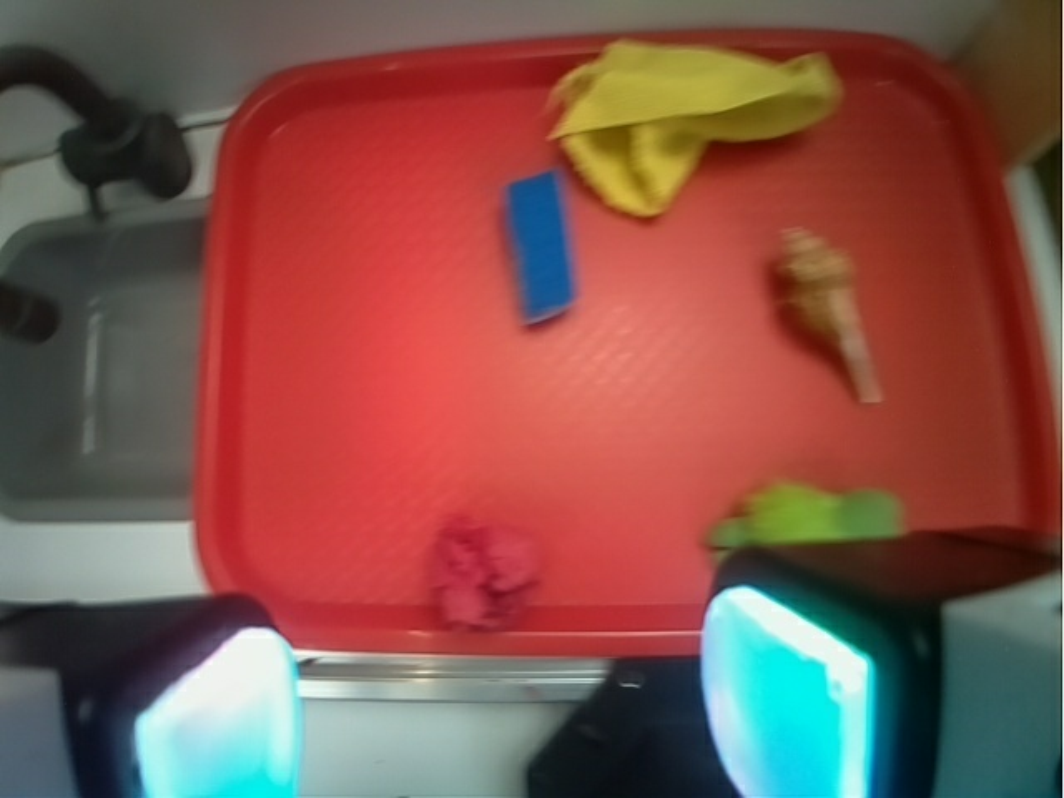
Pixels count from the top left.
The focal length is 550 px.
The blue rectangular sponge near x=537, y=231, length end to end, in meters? ~0.07 meters
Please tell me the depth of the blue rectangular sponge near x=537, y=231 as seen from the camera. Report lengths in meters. ~0.25 meters
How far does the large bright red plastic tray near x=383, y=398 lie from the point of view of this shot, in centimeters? ~26 centimeters
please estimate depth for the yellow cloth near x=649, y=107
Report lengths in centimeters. ~24 centimeters
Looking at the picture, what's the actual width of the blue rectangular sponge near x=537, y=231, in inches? ~1 inch
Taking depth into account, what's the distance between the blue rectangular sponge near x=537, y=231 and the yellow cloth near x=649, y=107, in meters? ~0.07 meters
